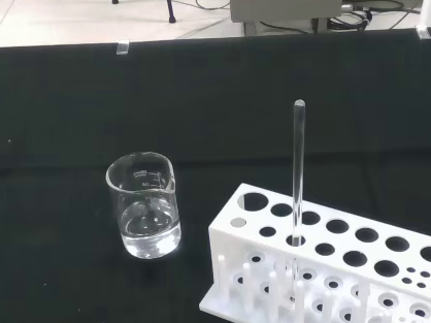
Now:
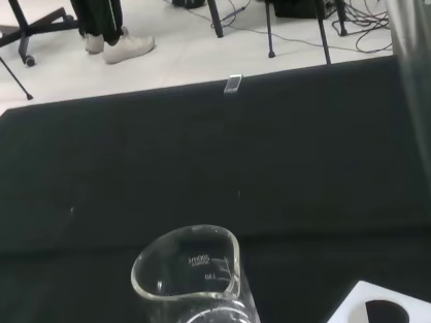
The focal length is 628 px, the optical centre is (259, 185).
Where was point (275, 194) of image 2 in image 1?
[170, 135]
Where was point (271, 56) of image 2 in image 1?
[115, 2]
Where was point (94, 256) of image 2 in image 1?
[40, 175]
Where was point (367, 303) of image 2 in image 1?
[245, 195]
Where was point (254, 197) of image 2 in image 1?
[155, 137]
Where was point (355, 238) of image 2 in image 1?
[227, 165]
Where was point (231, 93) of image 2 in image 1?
[122, 55]
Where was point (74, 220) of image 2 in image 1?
[15, 149]
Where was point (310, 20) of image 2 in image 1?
out of view
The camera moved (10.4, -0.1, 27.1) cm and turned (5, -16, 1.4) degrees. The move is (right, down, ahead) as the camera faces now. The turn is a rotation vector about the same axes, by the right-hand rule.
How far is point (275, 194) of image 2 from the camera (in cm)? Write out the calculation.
Match in image 1: (170, 135)
Lens distortion: small
Without the rotation = (170, 135) rotated by (-5, 16, -1.4) degrees = (346, 190)
Disparity in x = 346 - 275 = 71 px
Pixels from centre = 346 - 259 = 87 px
Depth = (focal length * move right - pixels from centre * move ahead) / disparity = (628 * 10.4 - 87 * 27.1) / 71 = (6531.2 - 2357.7) / 71 = 4173.5 / 71 = 58.8 cm
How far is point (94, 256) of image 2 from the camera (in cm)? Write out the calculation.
Match in image 1: (40, 175)
Lens distortion: small
Without the rotation = (40, 175) rotated by (-5, 16, -1.4) degrees = (224, 232)
Disparity in x = 224 - 94 = 130 px
Pixels from centre = 224 - 259 = -35 px
Depth = (focal length * move right - pixels from centre * move ahead) / disparity = (628 * 10.4 - (-35) * 27.1) / 130 = (6531.2 - (-948.5)) / 130 = 7479.7 / 130 = 57.5 cm
